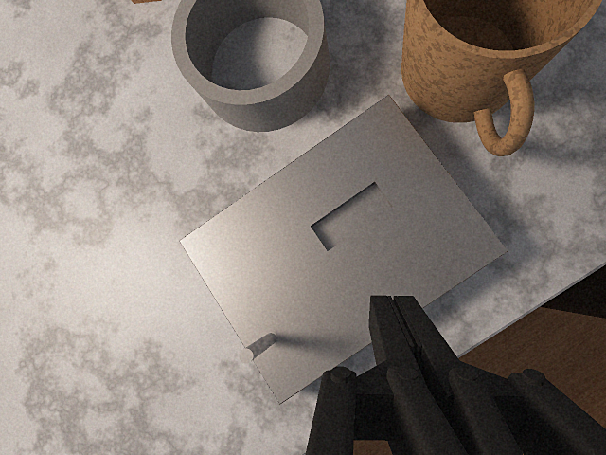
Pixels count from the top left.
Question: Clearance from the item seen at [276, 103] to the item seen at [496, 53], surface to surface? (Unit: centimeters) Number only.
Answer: 5

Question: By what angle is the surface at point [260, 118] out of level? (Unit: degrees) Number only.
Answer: 90

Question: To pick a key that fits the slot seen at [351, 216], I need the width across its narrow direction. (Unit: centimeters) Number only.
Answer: 2

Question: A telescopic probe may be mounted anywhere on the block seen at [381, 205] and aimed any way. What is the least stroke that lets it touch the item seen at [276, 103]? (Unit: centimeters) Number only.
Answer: 3

